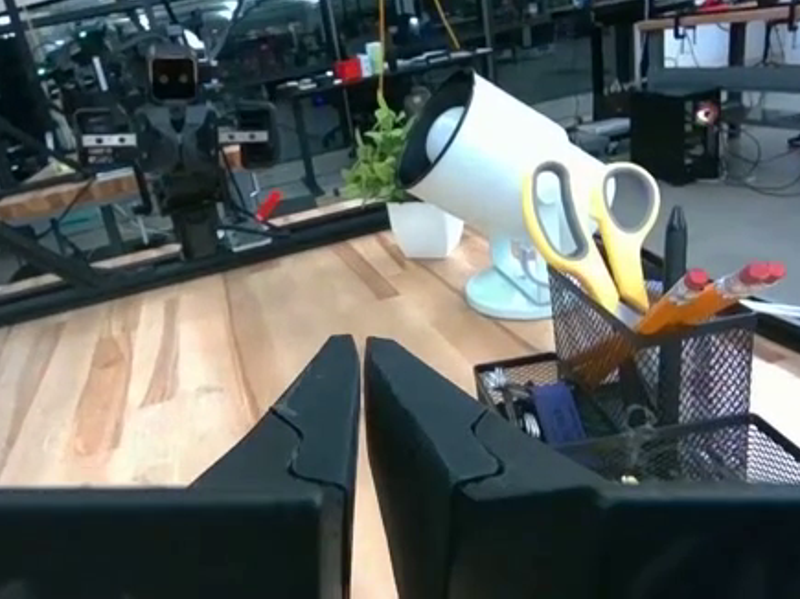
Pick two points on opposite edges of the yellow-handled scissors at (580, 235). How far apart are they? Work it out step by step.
Physical size ≈ 6.1 cm
Edges: (530, 233), (644, 238)
Size in pixels = √((644 - 530)² + (238 - 233)²) = 114 px
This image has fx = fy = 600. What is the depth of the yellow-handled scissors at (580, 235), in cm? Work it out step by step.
Depth = focal length × physical size / size in pixels = 600 × 6.1 / 114 = 32.1 cm
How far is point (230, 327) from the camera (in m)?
0.59
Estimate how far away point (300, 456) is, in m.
0.06
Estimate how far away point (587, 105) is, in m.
4.72
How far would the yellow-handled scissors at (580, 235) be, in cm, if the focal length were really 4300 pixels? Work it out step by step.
Depth = focal length × physical size / size in pixels = 4300 × 6.1 / 114 = 230.1 cm
